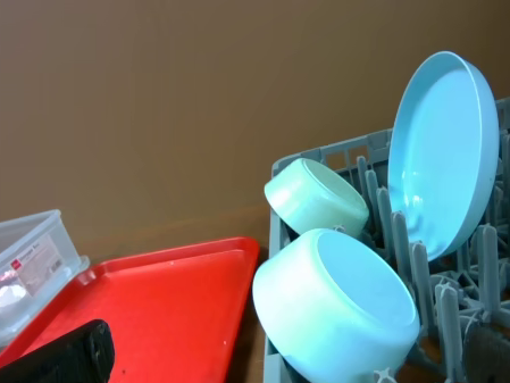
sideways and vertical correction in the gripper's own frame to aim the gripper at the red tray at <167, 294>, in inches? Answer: Left: 6.1 inches, down: 9.0 inches.
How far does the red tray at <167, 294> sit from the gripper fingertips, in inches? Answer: Roughly 16.2 inches.
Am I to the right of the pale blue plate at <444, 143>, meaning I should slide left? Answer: No.
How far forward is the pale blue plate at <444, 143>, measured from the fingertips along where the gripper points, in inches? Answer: Roughly 10.4 inches.
